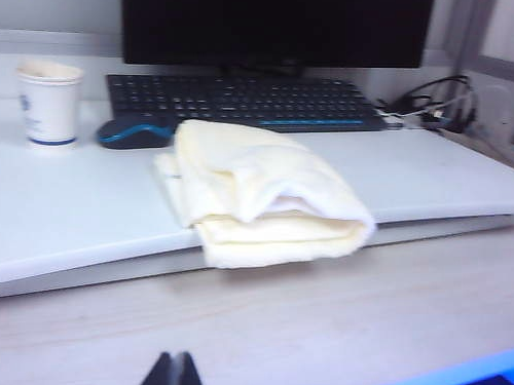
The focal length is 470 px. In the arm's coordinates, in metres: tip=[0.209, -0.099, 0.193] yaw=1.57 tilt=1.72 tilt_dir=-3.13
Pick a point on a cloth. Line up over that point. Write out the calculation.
Cloth: at (263, 202)
Spot straight below the gripper: below the picture
Error right in the picture: about 0.048 m
Error up in the picture: about 0.294 m
Picture right, in the arm's axes = (cos(yaw), sin(yaw)) = (cos(1.57), sin(1.57)) = (0.001, 1.000)
Picture up, in the arm's axes = (-sin(yaw), cos(yaw)) = (-1.000, 0.001)
Move = error right * picture right + error up * picture up = 0.048 * (0.001, 1.000) + 0.294 * (-1.000, 0.001) = (-0.294, 0.048) m
Target = tip + move = (0.209, -0.099) + (-0.294, 0.048) = (-0.085, -0.051) m
Distance to move = sqrt((-0.294)^2 + 0.048^2) = 0.298 m
Lined up before the move (within 0.02 m)? 0.298 >= 0.02, so no
